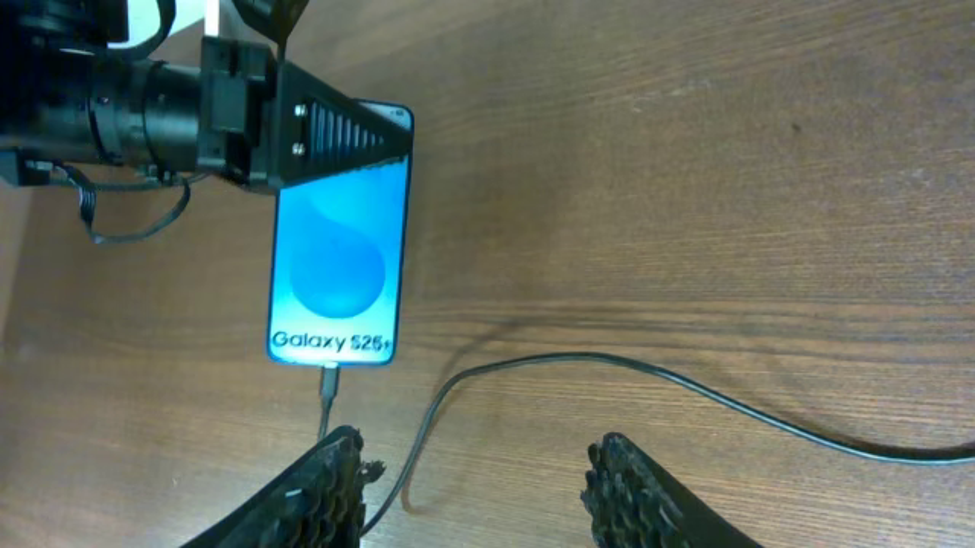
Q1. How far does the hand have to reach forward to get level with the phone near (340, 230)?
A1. 20.1 cm

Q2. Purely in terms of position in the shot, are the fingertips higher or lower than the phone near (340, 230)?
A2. lower

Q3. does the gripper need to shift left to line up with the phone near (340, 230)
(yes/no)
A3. yes

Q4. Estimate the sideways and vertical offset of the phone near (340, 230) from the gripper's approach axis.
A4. 8.5 cm left, 2.7 cm down

